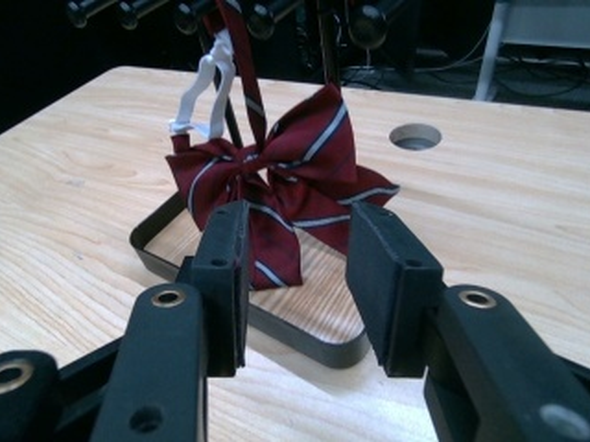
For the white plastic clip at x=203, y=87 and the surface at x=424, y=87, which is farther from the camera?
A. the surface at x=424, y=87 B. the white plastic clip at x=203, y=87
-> A
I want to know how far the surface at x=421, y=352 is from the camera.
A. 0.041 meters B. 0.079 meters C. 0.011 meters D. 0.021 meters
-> B
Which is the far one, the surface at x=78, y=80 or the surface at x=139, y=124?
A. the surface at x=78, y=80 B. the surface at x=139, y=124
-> A
